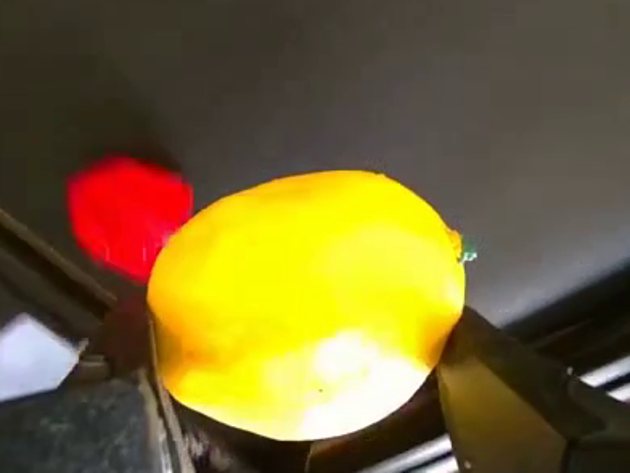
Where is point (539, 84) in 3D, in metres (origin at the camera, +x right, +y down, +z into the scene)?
(0.057, -0.039, 0.133)

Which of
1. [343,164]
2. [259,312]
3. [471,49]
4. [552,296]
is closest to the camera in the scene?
[259,312]

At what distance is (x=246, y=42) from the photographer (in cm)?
13.3

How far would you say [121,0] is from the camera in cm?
13.0

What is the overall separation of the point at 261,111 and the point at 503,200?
74mm

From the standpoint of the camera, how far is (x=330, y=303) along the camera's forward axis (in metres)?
0.09

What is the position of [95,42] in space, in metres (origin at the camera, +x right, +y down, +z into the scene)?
(-0.057, -0.051, 0.136)

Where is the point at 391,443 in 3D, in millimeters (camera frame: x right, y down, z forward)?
(30, 82, 206)

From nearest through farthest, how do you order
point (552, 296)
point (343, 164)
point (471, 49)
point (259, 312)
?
point (259, 312), point (471, 49), point (343, 164), point (552, 296)

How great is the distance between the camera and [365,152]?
0.485ft

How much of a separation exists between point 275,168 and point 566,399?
10.4 cm

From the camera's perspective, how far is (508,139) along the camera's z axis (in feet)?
0.47

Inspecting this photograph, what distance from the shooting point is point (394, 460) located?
0.20 m

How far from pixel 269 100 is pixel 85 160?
60mm

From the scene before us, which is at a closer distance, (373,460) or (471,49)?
(471,49)

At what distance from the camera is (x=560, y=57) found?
129mm

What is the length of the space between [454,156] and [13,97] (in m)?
0.12

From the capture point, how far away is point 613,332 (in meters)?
0.17

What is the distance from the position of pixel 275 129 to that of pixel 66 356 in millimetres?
131

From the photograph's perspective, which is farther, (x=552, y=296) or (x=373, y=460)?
(x=373, y=460)

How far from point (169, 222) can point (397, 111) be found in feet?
0.22

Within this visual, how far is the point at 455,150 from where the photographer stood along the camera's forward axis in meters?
0.14

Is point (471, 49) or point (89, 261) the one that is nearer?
point (471, 49)
